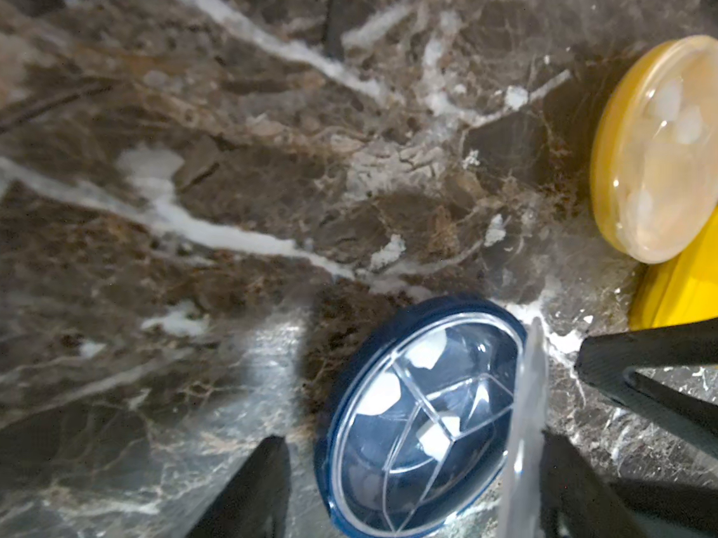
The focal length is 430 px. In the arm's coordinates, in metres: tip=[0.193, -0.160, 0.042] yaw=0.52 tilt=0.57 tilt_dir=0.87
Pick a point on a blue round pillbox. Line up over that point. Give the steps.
Blue round pillbox: at (420, 419)
Where the gripper would land: (370, 405)
Error right in the image ~ 0.020 m
Error up in the image ~ -0.018 m
Image right, in the arm's axes = (cos(yaw), sin(yaw)) = (cos(0.52), sin(0.52)) = (0.868, 0.497)
Image up, in the arm's axes = (-sin(yaw), cos(yaw)) = (-0.497, 0.868)
Move = error right * image right + error up * image up = 0.020 * (0.868, 0.497) + (-0.018) * (-0.497, 0.868) = (0.026, -0.006) m
Goal = tip + move = (0.193, -0.160) + (0.026, -0.006) = (0.219, -0.166) m
Length of the move = sqrt(0.026**2 + (-0.006)**2) = 0.027 m
Lined up already (within 0.02 m)? 0.027 >= 0.02, so no
